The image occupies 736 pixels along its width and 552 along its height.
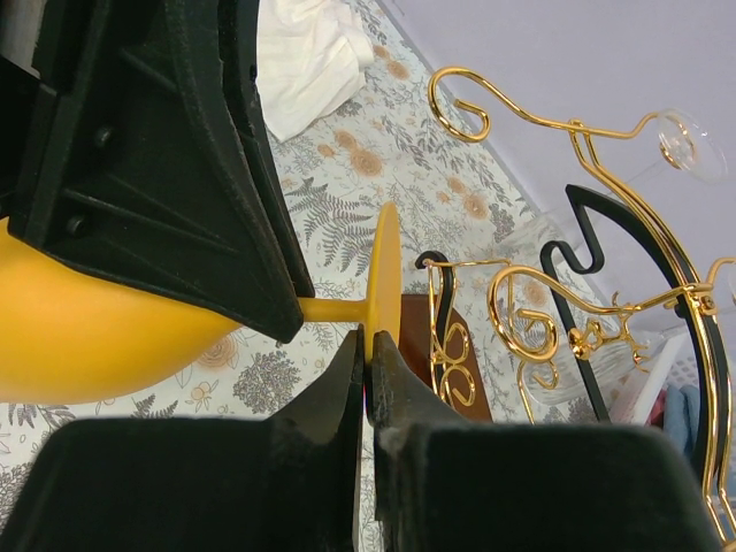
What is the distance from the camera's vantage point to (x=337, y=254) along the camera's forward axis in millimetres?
508

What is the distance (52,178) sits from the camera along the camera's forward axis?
0.362ft

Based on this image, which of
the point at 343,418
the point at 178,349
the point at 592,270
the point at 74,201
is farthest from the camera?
the point at 592,270

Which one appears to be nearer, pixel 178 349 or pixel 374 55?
pixel 178 349

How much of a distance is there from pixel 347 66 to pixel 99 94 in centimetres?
53.9

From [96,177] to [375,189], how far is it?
1.548ft

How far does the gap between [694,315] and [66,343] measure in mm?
284

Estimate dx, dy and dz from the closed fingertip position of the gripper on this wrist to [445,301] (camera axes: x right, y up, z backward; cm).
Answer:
(7.3, -0.2, -29.6)

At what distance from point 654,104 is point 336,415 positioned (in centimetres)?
64.5

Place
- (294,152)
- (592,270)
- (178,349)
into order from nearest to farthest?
(178,349) → (592,270) → (294,152)

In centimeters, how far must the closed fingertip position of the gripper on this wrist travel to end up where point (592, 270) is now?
21.2

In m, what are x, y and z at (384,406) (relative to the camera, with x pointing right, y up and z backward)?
(0.002, -0.024, -0.085)

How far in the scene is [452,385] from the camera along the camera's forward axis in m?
0.471

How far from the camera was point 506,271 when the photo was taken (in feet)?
0.711

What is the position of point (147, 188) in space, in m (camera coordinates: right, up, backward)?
(-0.063, 0.026, -0.126)

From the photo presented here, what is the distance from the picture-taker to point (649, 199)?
60.3 cm

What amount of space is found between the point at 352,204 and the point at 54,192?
447 mm

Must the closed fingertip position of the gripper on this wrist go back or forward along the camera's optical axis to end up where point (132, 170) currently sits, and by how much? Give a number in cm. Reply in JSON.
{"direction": "back", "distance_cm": 2.6}

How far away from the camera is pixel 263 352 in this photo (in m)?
0.424

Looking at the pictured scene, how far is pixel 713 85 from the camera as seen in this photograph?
50.7 cm

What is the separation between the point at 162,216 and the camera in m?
0.128

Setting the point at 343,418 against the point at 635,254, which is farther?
the point at 635,254

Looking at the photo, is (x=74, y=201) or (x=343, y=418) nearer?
(x=343, y=418)

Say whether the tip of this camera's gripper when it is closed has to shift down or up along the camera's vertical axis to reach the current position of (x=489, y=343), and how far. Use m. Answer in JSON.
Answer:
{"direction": "down", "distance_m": 0.057}

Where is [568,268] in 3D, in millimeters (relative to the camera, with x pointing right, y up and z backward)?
(296, 19, -676)

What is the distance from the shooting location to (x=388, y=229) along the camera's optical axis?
0.531 ft

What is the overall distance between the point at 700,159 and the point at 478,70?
0.445 m
